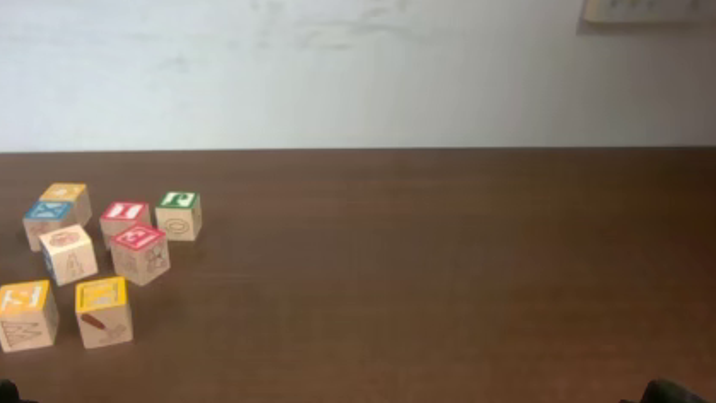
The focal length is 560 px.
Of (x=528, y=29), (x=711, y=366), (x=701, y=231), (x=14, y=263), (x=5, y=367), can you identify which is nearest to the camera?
(x=5, y=367)

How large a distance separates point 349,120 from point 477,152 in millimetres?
152

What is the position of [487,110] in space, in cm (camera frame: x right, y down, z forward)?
(14.4, -10.3, 64.7)

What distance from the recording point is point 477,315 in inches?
15.52

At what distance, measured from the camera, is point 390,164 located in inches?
24.01

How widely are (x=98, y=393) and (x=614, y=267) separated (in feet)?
1.278

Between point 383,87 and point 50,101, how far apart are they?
361 mm

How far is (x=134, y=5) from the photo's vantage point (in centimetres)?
53.5

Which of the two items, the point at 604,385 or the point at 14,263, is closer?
the point at 604,385

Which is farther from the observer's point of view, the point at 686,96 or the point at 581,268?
the point at 686,96

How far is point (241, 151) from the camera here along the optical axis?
24.42 inches

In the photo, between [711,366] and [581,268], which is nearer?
[711,366]

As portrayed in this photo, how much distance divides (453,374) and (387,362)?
0.132 ft

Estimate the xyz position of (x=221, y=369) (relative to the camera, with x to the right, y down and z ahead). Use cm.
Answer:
(-8.3, 10.2, 32.8)

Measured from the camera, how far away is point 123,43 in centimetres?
55.0

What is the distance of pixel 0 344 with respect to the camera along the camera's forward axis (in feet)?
1.077

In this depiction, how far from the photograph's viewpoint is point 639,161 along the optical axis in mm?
660

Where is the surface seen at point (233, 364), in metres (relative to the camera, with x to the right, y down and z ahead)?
(-0.077, 0.100, 0.332)

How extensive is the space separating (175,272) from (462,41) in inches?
15.20

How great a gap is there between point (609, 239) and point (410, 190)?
179 millimetres

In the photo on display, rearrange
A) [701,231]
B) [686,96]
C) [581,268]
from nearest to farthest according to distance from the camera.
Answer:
[581,268]
[701,231]
[686,96]

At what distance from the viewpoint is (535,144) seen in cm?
67.7

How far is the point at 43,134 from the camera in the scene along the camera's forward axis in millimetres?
581
